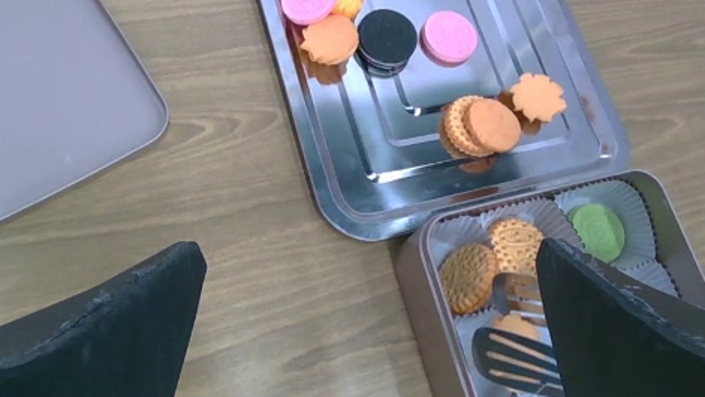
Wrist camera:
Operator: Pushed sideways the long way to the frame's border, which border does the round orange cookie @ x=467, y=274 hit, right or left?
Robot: Left
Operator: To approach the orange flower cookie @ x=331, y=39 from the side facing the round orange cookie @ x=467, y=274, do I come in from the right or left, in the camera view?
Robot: Right
